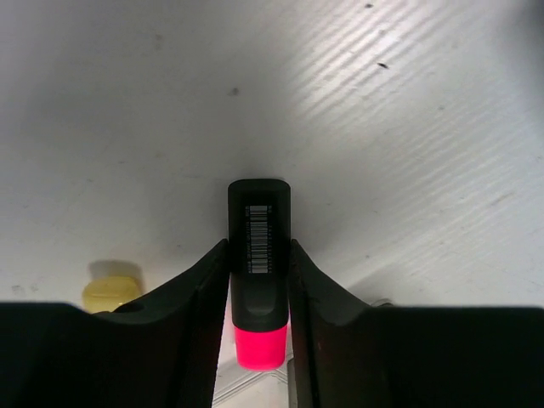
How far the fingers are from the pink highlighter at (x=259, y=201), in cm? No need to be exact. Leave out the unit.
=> 3
